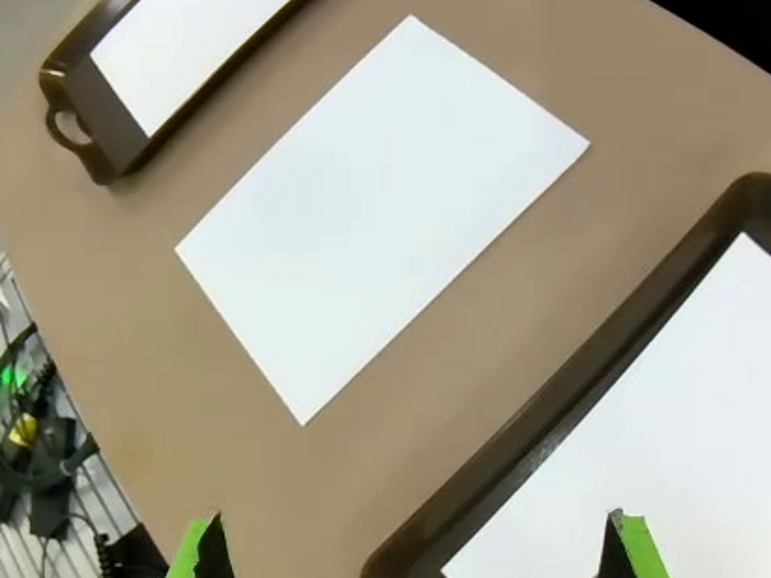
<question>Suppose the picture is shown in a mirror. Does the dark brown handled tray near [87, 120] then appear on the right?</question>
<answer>Yes</answer>
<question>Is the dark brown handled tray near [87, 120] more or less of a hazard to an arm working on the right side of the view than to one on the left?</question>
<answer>Less</answer>
